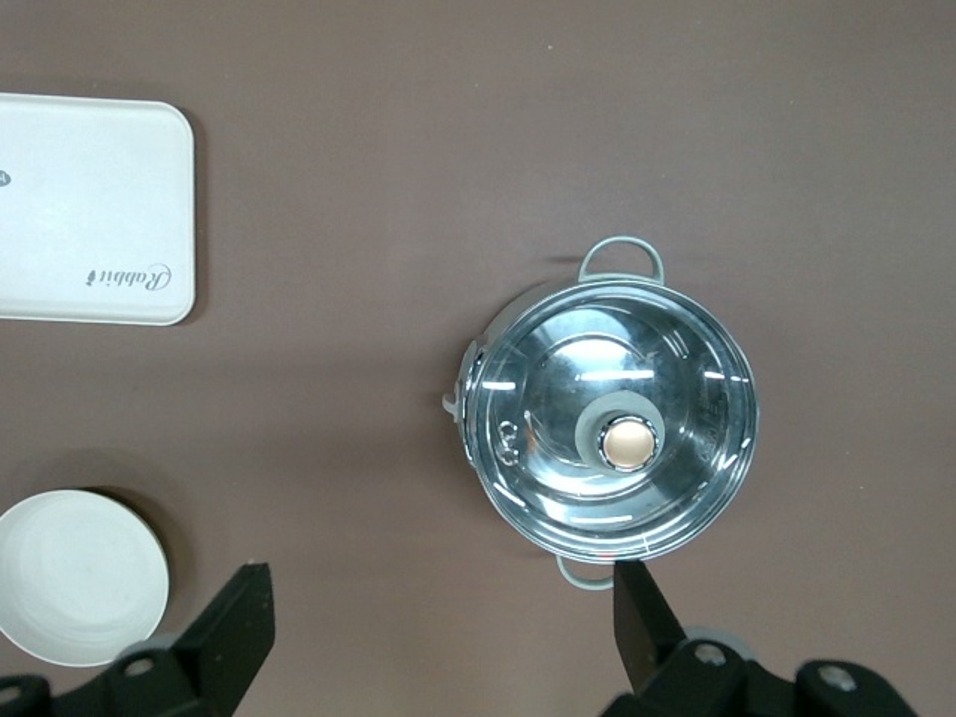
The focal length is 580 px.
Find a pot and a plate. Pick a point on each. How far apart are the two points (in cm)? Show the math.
Pot: at (611, 433), depth ~ 43.3 cm
Plate: at (81, 575), depth ~ 63.6 cm
Difference in the image plane ~ 57.2 cm
Depth difference = 63.6 - 43.3 = 20.3 cm
Total distance = sqrt(difference in the image plane**2 + depth difference**2) = sqrt(57.2**2 + 20.3**2) = 60.7 cm
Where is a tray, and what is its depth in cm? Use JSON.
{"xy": [94, 208], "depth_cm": 58.1}
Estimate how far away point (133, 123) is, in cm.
57.0
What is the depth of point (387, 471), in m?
0.624
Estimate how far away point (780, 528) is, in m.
0.633
